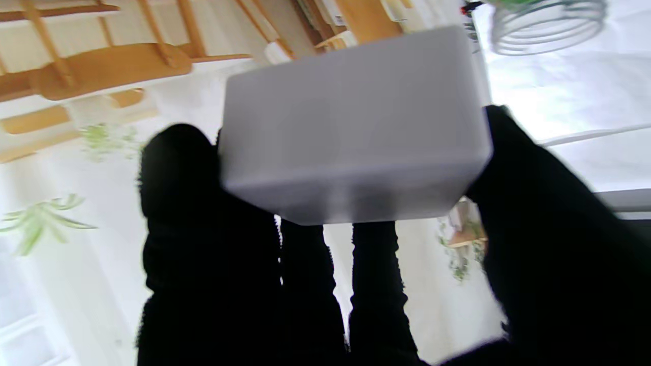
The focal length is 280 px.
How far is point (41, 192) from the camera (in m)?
0.294
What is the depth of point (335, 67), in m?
0.068
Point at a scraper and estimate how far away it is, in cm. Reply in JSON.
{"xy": [351, 127], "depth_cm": 6.2}
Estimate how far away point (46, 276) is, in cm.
28.2
